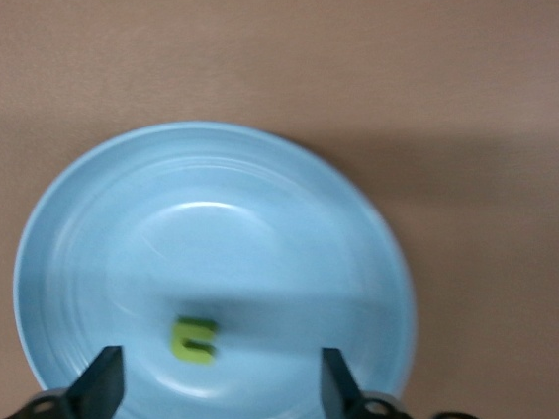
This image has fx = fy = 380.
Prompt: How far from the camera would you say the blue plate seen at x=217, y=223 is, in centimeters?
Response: About 19.8 cm

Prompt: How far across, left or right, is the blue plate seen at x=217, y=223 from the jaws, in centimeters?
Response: Left: 0.4 cm

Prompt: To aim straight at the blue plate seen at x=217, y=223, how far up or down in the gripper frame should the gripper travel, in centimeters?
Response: Up: 6.1 cm

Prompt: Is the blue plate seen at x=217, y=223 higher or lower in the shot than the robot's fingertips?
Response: Higher

